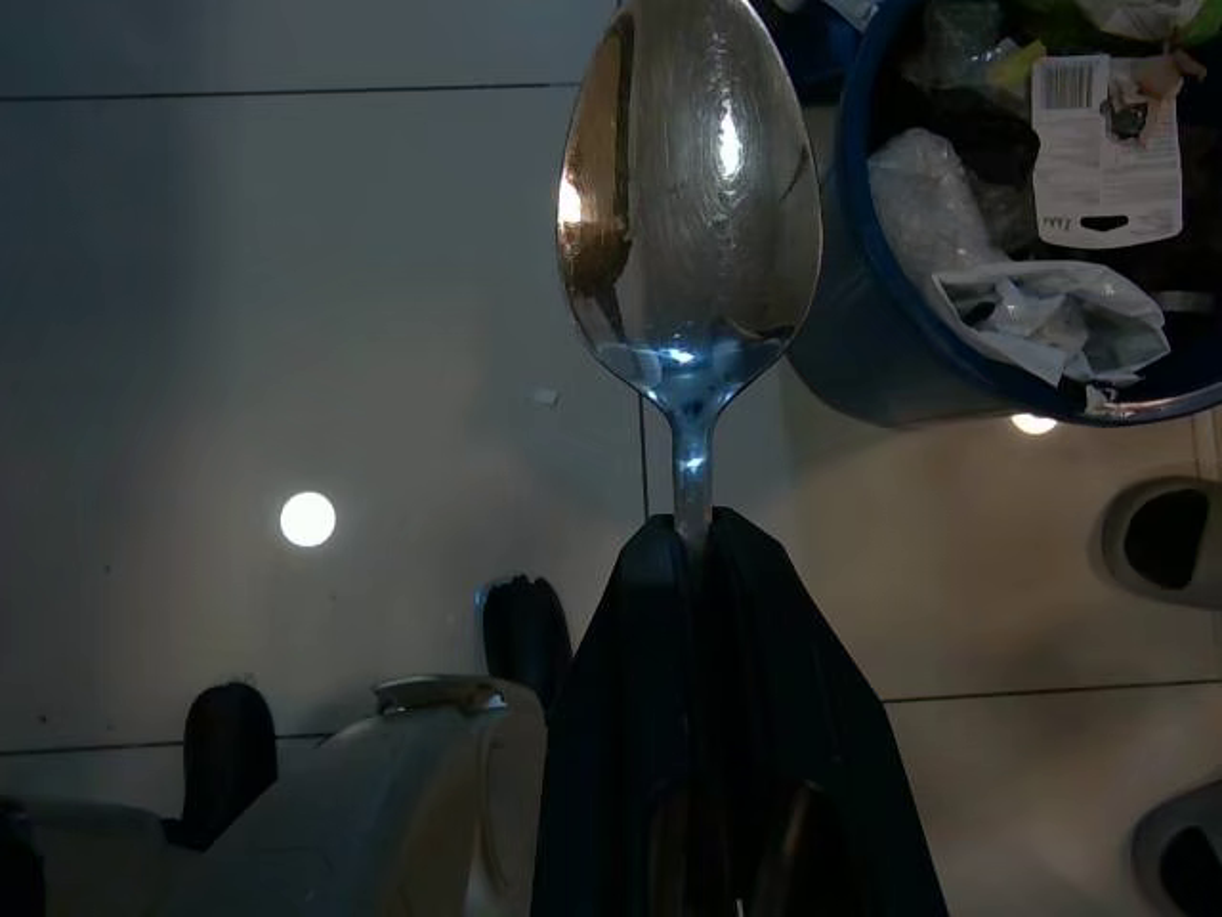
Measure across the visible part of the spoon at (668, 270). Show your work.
True size ≈ 4.1 cm
Opposite edges: (560, 270), (818, 270)
Size in the image = 818 - 560 = 258 px
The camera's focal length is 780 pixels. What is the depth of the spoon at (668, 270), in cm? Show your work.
Depth = focal length × true size / size in the image = 780 × 4.1 / 258 = 12.4 cm
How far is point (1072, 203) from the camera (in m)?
0.399
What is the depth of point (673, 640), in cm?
7.7
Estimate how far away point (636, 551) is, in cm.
9.6
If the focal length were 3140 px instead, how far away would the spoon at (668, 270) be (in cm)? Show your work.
Depth = focal length × true size / size in the image = 3140 × 4.1 / 258 = 49.9 cm
